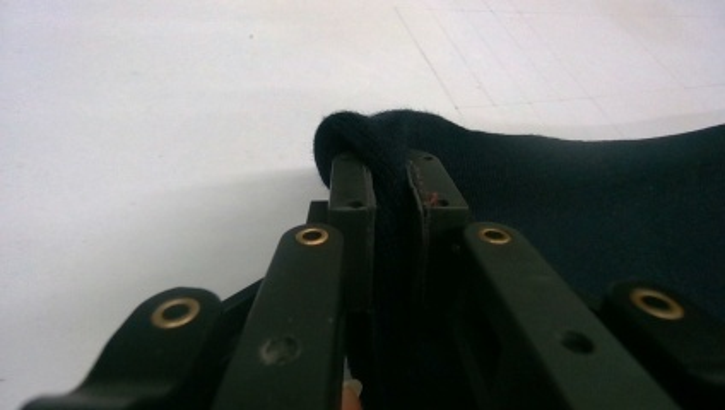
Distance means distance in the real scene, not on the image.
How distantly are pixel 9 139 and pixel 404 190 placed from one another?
16.2 centimetres

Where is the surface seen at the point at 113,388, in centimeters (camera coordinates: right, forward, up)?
(-3.2, 4.7, -2.4)

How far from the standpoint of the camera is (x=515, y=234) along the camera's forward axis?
0.078 metres

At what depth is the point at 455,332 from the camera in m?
0.081

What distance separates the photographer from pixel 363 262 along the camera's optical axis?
83mm

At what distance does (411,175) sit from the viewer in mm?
99

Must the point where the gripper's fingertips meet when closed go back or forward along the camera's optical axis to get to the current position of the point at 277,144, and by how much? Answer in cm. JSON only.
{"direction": "forward", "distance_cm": 7.1}

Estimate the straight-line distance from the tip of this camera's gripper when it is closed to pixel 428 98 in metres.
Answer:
0.138

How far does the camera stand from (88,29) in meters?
0.187

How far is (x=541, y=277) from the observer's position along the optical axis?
0.065 m

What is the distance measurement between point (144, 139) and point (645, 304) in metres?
0.181

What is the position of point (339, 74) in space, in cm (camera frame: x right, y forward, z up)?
(-1.4, 21.8, 7.7)

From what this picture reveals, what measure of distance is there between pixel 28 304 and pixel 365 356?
0.114 meters

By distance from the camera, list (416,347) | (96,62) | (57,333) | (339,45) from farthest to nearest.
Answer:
(339,45), (96,62), (57,333), (416,347)

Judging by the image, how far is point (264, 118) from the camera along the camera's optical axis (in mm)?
185

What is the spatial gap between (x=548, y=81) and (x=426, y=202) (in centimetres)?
24.3

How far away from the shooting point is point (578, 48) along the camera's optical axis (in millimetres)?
313

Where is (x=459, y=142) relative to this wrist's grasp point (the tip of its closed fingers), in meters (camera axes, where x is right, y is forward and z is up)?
(0.043, 0.076, 0.026)

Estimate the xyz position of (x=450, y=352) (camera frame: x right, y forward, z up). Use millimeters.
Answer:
(20, 85, -34)

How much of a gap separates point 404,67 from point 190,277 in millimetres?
177

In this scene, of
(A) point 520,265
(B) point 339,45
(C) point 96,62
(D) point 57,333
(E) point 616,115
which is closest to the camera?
(A) point 520,265

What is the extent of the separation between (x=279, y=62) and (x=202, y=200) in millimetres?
99

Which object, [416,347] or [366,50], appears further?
[366,50]

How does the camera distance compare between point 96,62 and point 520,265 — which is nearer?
point 520,265

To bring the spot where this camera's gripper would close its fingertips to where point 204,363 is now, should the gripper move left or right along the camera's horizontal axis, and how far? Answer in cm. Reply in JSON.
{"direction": "left", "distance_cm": 2.8}

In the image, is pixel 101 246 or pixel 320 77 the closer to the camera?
pixel 101 246

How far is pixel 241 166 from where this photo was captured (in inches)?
6.59
